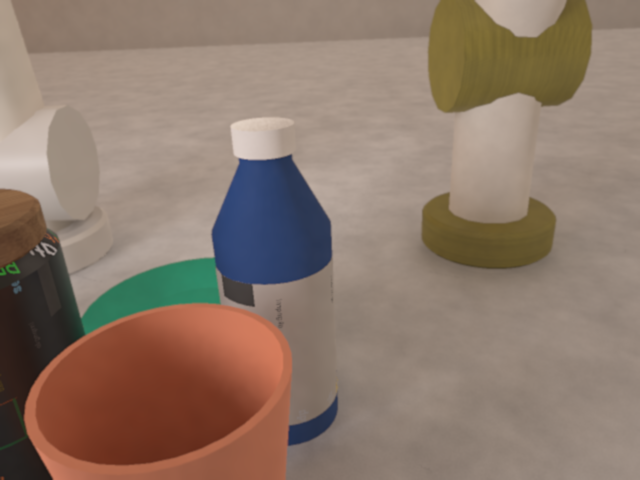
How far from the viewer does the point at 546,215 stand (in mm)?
483

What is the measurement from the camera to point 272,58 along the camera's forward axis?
90.67 inches

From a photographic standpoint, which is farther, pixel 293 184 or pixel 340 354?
pixel 340 354

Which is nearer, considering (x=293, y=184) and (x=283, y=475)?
(x=283, y=475)

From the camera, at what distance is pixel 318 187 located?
691mm

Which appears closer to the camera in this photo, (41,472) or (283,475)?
(283,475)

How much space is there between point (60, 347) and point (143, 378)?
0.138ft

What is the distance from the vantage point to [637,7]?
9.663 ft

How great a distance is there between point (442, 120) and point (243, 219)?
2.813ft

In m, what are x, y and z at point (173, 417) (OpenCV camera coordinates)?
(-0.063, 0.077, 0.227)

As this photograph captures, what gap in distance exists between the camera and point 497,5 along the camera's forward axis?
1.280 feet

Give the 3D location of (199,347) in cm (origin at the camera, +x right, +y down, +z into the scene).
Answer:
(-5.0, 4.5, 22.0)

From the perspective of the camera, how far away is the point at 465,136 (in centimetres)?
45.7

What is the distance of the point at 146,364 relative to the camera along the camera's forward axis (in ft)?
0.708

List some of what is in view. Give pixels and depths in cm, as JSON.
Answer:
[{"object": "bottle", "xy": [281, 264], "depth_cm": 24.5}]

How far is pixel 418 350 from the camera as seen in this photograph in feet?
1.196

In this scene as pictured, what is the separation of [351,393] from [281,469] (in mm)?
149

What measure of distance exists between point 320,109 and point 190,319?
1022mm
